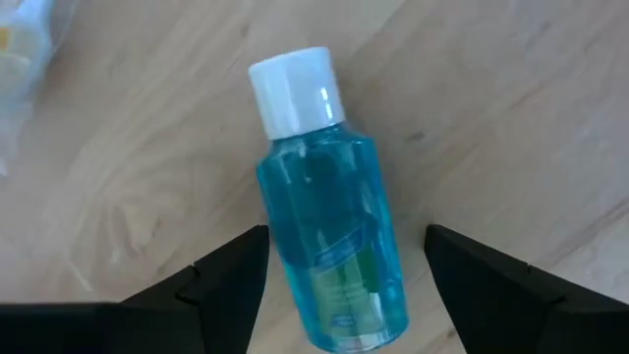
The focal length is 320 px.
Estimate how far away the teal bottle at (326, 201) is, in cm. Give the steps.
Real span ~ 3.2 cm
Opposite edges: (267, 214), (383, 189)
Span in the image = sqrt((383 - 267)**2 + (214 - 189)**2) = 119 px
Distance from the camera = focal length * real span / span in the image = 320 * 3.2 / 119 = 8.6 cm
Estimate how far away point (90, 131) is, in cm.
10.1
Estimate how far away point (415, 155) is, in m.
0.09
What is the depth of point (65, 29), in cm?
9.1
